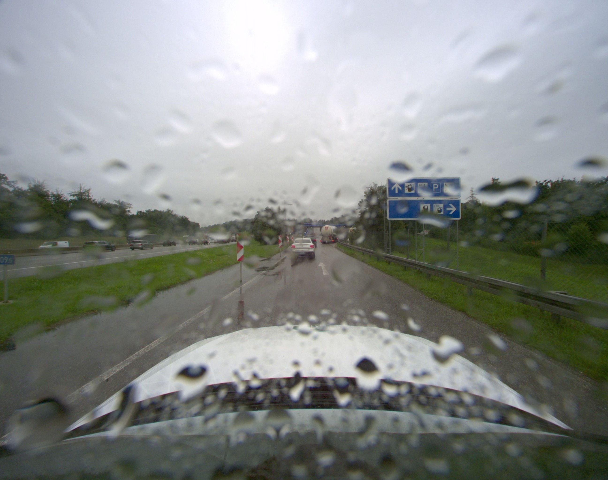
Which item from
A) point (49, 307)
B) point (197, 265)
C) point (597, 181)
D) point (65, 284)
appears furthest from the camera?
point (597, 181)

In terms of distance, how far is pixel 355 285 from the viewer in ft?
24.1

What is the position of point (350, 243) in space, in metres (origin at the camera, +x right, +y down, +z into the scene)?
(4.36, 0.47, 23.60)

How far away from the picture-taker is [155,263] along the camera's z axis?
532 inches

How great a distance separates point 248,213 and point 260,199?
0.69m

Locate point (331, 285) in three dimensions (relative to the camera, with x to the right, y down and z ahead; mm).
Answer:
(741, 1512, 7407)

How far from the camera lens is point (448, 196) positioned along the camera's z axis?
545 inches

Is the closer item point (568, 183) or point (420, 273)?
point (420, 273)

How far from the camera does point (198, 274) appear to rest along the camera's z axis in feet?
31.9

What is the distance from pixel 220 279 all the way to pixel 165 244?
58.2 meters

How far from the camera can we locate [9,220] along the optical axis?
5951 centimetres

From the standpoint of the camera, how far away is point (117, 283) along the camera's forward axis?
805 centimetres

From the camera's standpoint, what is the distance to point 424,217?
13880 mm

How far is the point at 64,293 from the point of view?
6464mm

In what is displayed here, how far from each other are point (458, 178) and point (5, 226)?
329ft

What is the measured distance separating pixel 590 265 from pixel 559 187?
190 feet

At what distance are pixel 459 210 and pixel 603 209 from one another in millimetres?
68290

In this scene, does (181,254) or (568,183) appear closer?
(181,254)

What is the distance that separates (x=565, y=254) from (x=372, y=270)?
49920 mm

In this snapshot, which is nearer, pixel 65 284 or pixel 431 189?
pixel 65 284

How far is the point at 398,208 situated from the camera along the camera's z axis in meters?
13.9

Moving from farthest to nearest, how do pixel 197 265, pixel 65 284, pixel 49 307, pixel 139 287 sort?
pixel 197 265 > pixel 65 284 > pixel 139 287 > pixel 49 307

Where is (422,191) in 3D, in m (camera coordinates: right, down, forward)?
(6.98, -2.84, 13.89)
